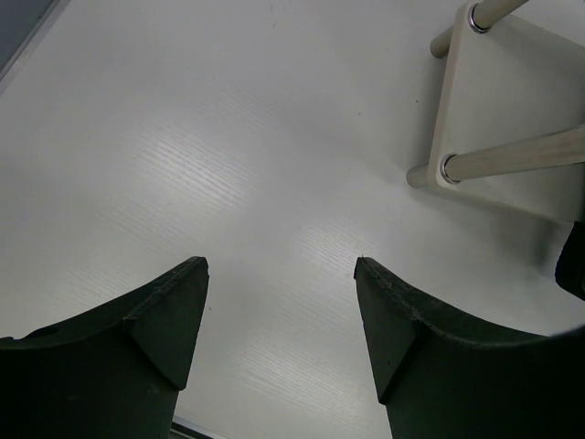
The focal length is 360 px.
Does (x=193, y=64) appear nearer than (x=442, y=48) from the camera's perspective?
Yes

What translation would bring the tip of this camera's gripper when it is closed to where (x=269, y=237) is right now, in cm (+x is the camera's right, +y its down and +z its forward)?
(-2.1, -0.3, 22.4)

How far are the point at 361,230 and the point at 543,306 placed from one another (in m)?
0.279

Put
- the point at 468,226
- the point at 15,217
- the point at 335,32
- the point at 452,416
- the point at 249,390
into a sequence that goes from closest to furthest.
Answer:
the point at 452,416 < the point at 15,217 < the point at 249,390 < the point at 335,32 < the point at 468,226

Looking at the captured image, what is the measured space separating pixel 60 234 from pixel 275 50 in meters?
0.278

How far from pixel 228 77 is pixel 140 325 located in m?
0.329

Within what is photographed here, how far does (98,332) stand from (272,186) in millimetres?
310

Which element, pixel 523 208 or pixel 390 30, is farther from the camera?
pixel 390 30

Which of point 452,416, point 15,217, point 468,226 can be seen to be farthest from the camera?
point 468,226

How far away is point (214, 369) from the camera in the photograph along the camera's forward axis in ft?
1.177

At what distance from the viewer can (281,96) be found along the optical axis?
1.237ft

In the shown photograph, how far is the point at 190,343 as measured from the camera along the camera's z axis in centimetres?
12.6

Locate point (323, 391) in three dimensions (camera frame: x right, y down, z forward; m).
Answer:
(0.031, 0.182, 0.388)

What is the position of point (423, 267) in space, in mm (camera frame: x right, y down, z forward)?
(151, 50, 420)

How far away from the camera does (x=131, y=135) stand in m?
0.340

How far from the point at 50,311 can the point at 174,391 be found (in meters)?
0.284

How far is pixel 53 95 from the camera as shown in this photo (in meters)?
0.323

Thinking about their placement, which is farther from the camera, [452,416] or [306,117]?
[306,117]

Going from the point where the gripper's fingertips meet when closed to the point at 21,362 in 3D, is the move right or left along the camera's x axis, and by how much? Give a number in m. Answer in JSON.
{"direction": "left", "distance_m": 0.032}

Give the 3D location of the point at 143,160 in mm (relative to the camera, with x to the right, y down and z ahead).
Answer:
(-145, -62, 343)

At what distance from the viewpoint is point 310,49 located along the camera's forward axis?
0.385 metres

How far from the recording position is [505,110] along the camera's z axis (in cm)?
37.2

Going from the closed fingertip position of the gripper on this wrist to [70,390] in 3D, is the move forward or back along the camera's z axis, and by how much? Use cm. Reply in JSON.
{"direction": "back", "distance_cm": 8.9}

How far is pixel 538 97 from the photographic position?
38.3cm

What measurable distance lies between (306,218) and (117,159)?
0.195m

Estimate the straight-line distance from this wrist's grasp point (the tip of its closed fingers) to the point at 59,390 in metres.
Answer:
0.098

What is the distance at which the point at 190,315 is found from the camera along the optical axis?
125mm
